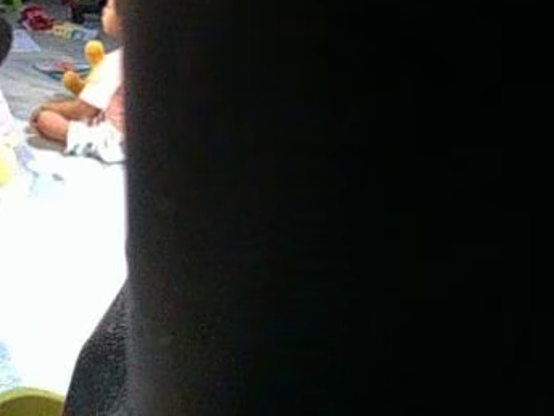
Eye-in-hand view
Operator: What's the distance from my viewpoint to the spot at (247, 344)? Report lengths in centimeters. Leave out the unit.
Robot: 6.3
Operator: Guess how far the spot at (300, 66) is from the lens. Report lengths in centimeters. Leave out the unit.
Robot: 5.4
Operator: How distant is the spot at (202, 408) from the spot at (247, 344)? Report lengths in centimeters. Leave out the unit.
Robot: 0.9
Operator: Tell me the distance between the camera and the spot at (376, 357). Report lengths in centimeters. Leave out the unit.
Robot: 6.3
